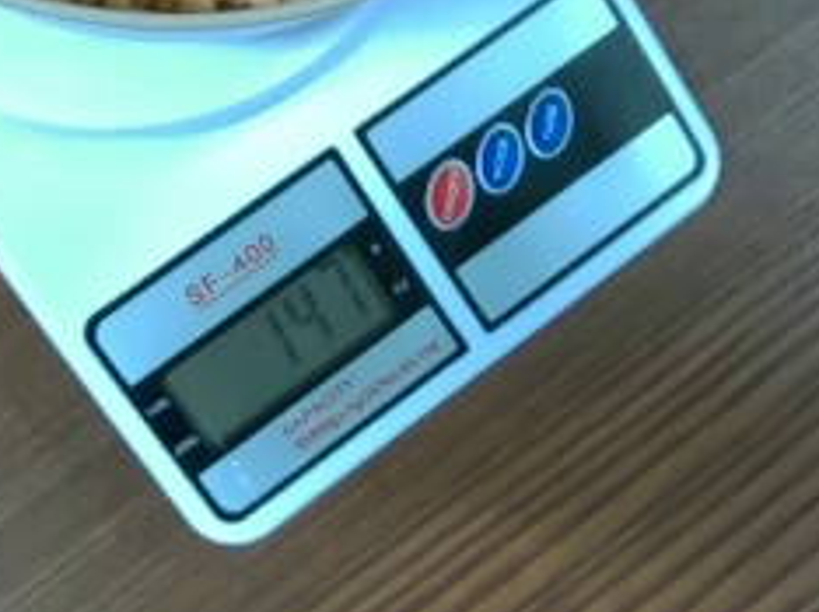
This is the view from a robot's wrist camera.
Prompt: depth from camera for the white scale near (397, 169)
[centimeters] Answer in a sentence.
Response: Measured from the camera, the white scale near (397, 169) is 25.3 cm away.

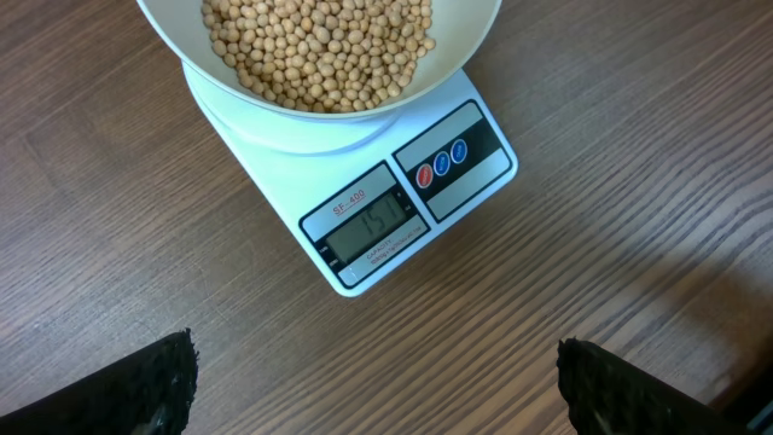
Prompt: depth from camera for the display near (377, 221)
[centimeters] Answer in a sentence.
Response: Measured from the camera, the display near (377, 221) is 25.3 cm away.

